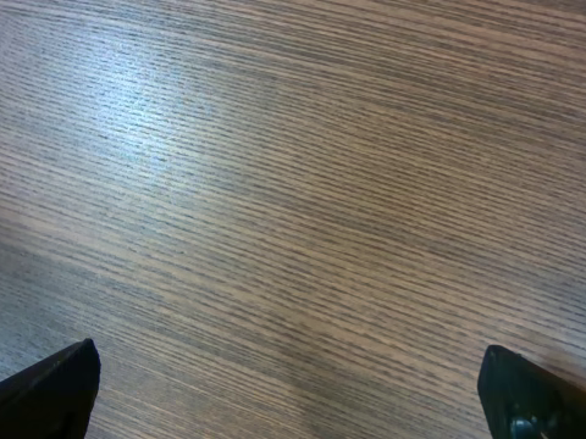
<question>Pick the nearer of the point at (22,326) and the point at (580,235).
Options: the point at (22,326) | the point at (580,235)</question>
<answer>the point at (580,235)</answer>
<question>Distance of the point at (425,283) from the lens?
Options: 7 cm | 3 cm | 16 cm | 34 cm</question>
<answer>16 cm</answer>
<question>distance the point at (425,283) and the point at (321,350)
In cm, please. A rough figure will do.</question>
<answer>5 cm.</answer>
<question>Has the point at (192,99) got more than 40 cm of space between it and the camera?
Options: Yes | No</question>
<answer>No</answer>
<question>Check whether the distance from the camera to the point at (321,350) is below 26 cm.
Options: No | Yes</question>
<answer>Yes</answer>
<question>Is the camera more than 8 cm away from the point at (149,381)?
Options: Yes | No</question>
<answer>Yes</answer>
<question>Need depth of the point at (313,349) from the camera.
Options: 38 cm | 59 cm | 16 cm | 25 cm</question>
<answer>16 cm</answer>
